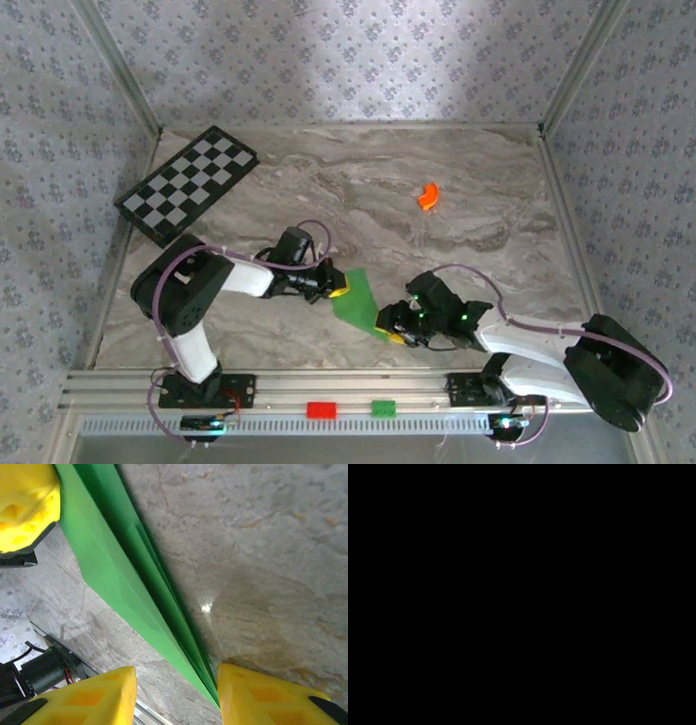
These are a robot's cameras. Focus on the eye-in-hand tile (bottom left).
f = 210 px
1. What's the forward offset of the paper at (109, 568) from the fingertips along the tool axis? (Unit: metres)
Roughly 0.05 metres
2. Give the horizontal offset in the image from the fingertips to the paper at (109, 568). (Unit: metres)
Left 0.04 metres
